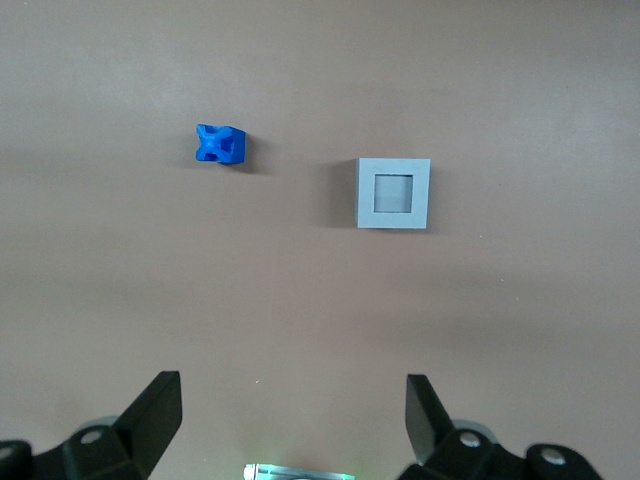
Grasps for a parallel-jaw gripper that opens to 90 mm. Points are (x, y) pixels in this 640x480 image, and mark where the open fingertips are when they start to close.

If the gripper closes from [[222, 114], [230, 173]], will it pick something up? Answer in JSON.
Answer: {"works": true}

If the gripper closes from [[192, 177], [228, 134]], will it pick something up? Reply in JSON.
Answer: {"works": false, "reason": "finger_hits_object"}

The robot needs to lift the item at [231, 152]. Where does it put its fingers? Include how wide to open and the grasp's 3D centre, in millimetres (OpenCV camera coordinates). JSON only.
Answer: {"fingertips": [[214, 169], [221, 119]], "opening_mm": 67, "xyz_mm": [-142, -127, 510]}

